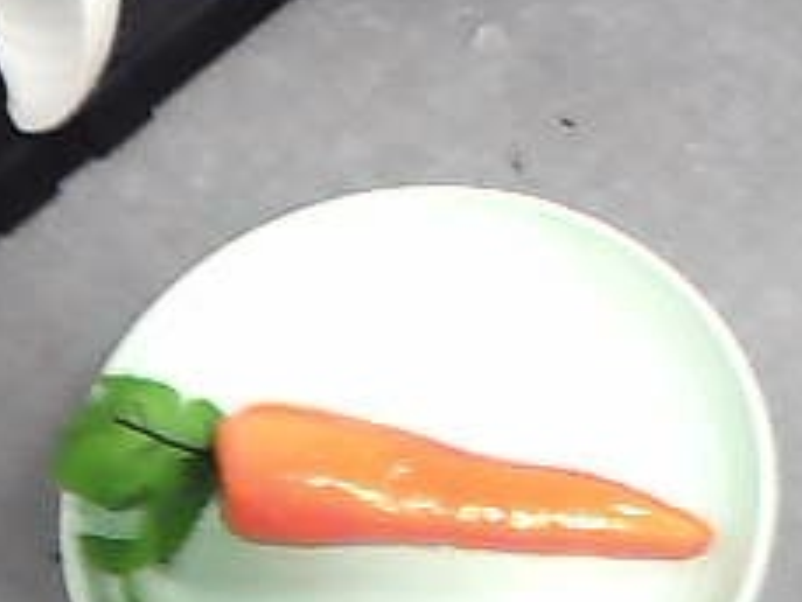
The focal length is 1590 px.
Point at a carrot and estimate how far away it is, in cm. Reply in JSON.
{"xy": [309, 477], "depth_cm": 44.5}
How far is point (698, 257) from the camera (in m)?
0.515
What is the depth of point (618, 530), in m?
0.452
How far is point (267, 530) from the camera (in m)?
0.450
